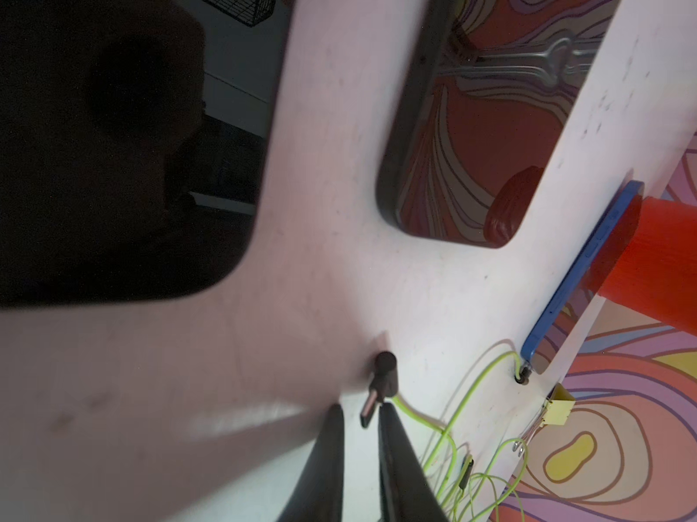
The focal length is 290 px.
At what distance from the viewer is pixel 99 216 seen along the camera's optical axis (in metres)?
0.041

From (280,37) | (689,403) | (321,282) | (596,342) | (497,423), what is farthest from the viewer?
(596,342)

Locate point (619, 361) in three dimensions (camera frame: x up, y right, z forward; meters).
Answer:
(-0.129, 0.371, 0.387)

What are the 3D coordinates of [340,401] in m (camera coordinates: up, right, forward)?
(-0.044, -0.002, 0.097)

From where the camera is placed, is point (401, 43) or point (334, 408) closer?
point (401, 43)

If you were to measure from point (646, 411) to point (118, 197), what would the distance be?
55.8 cm

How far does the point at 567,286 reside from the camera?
0.653 feet

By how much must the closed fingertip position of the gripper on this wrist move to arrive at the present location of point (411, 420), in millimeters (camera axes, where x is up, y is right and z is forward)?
(-21, 26, 41)

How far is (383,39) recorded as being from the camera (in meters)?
0.058

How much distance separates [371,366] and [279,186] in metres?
0.068

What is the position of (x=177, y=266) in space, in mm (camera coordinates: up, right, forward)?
(-1, -28, 49)

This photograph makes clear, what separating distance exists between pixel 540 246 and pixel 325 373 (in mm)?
134

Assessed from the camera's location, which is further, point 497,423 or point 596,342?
point 596,342

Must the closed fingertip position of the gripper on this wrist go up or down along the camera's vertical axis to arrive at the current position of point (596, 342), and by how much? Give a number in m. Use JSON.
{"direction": "down", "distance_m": 0.060}

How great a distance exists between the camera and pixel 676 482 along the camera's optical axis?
338 millimetres

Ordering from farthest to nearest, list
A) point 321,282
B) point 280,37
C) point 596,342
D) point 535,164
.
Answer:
point 596,342, point 535,164, point 321,282, point 280,37

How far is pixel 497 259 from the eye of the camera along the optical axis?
12.7cm

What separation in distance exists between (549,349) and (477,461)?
111mm

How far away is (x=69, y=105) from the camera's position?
0.035m

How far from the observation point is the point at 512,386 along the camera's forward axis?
0.230 metres

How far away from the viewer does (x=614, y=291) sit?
0.279m

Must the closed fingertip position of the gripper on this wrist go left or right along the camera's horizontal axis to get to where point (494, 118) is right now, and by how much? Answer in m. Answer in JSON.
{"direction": "right", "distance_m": 0.036}

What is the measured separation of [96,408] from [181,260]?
0.098 feet

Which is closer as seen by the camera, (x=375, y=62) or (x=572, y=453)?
(x=375, y=62)

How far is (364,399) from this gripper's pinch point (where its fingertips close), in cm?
1.0

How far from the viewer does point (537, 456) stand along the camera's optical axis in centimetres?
45.0

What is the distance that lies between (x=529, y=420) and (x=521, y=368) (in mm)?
172
